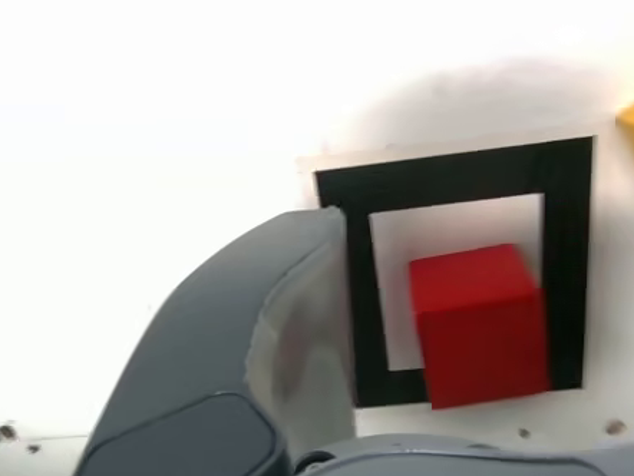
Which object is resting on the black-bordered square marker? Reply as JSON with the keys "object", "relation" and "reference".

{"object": "red cube", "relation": "on", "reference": "black-bordered square marker"}

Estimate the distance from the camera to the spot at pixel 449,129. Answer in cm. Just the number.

19.1

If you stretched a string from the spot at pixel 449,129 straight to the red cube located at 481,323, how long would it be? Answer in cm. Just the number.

6.6

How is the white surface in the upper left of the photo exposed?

It is very bright and overexposed, with almost no detail visible.

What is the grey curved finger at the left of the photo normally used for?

Gripping and holding objects

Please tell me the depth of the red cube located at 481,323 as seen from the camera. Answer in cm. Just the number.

17.5

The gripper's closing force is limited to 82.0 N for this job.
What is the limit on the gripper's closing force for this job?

The closing force is limited to 82.0 N.

